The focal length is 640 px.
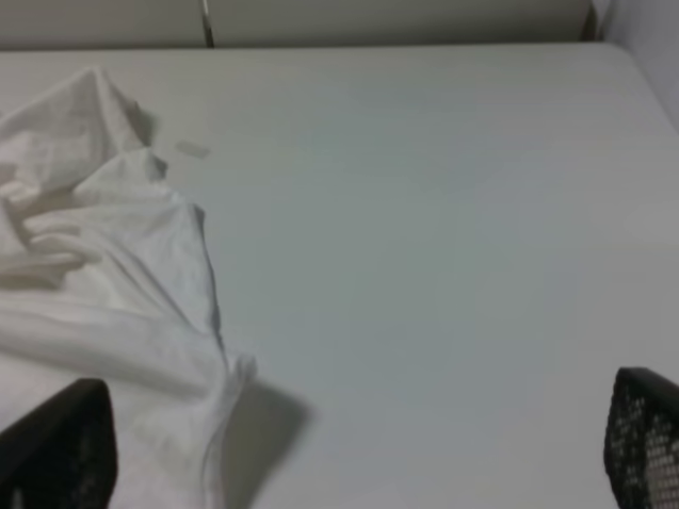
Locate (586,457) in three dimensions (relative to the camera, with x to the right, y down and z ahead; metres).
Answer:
(0.139, 0.114, 0.365)

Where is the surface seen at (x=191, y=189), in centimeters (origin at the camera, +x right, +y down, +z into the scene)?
(-12.1, -5.4, 52.7)

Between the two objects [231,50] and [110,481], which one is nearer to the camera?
[110,481]

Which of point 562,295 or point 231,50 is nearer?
point 562,295

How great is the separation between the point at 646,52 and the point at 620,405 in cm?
61.0

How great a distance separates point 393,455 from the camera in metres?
0.366

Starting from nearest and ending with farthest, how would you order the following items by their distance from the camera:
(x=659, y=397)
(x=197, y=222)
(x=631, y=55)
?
(x=659, y=397), (x=197, y=222), (x=631, y=55)

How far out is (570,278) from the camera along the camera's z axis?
1.495ft

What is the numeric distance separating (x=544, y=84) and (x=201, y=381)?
447 millimetres

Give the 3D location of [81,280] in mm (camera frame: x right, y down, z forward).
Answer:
(-175, 18, 438)

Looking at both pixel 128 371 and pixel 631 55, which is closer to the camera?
pixel 128 371

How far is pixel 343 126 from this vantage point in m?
0.584

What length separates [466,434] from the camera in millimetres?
375

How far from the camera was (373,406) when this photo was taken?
0.387m

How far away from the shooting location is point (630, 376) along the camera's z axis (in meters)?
0.112

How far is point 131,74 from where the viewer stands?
0.647 metres

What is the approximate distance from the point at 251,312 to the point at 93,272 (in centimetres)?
11.1

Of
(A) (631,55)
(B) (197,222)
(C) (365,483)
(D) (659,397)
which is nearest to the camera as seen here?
(D) (659,397)

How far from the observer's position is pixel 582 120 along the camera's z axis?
58.2 cm

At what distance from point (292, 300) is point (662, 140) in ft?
1.171

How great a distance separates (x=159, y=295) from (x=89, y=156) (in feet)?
0.510

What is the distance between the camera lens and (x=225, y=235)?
1.599 feet

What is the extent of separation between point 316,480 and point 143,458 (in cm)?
9.9
